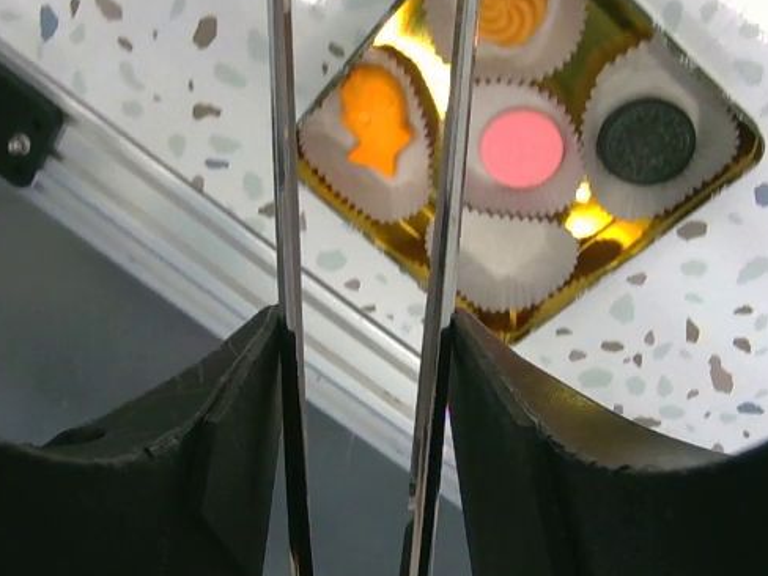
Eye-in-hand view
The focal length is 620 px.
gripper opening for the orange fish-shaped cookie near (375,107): 3.6 cm
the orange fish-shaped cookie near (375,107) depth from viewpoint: 33.3 cm
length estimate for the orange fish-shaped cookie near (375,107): 6.4 cm
